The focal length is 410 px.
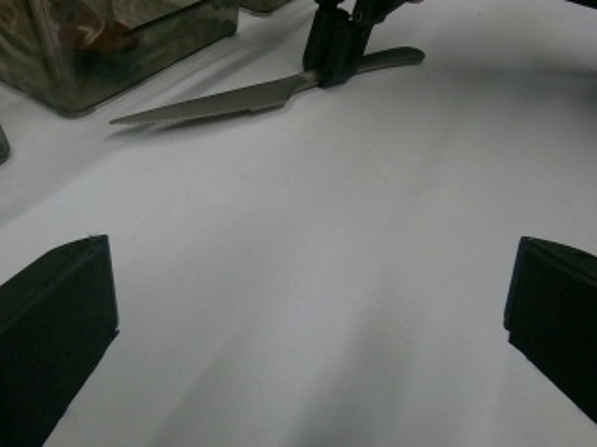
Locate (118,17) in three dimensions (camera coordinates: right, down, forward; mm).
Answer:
(-88, -101, 192)

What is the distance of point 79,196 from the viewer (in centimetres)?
16.7

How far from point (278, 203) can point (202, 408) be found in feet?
0.307

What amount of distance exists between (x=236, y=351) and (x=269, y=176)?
0.090m

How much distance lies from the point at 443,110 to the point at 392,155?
2.68 inches

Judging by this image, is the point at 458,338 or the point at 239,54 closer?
the point at 458,338

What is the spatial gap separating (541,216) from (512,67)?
171 millimetres

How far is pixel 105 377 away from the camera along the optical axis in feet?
0.401

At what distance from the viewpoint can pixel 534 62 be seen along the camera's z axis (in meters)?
0.341

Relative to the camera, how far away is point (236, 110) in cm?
21.8

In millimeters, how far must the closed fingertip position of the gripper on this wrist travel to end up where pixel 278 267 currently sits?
50

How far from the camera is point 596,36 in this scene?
0.406 m

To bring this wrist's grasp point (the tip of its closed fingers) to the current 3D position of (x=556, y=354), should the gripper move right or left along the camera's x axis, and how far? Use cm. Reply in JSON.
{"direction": "right", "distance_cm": 4.2}

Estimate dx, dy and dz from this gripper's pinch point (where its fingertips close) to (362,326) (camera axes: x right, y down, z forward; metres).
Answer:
(0.021, 0.031, 0.037)

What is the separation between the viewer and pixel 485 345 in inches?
6.10

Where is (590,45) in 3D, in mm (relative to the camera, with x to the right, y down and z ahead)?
(266, -163, 385)

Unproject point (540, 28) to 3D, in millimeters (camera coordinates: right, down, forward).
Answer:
(228, -185, 395)

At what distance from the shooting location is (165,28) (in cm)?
22.2

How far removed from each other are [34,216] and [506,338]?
0.626 ft

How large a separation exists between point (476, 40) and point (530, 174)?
0.577ft

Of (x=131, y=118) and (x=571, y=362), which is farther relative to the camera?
(x=131, y=118)

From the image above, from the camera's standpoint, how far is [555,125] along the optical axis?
275 mm

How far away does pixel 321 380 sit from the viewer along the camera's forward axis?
13.4 cm

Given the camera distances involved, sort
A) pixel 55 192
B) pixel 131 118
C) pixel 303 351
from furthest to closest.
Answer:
pixel 131 118 → pixel 55 192 → pixel 303 351

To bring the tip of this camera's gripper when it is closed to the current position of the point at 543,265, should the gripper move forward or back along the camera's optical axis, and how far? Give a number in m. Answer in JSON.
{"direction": "back", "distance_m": 0.040}

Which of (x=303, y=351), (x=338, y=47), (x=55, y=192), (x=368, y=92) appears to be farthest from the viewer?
(x=368, y=92)

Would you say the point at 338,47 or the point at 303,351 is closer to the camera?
the point at 303,351
